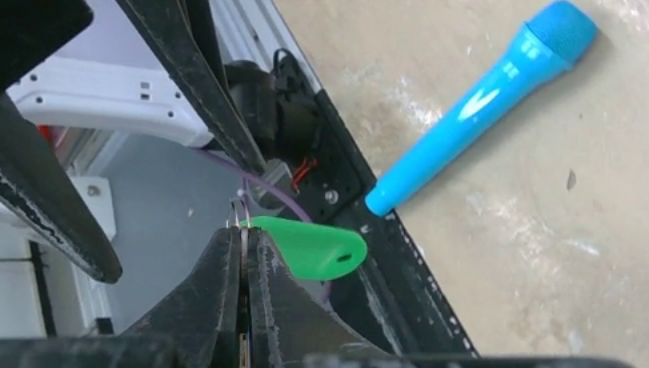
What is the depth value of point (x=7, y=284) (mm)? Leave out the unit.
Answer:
2663
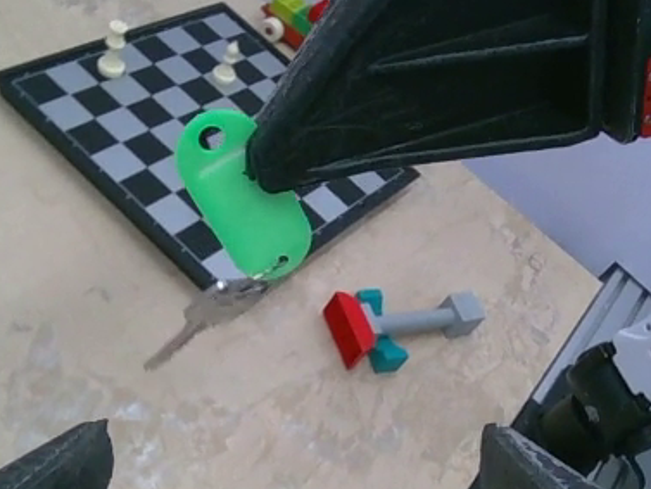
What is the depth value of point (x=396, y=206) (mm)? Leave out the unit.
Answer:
822
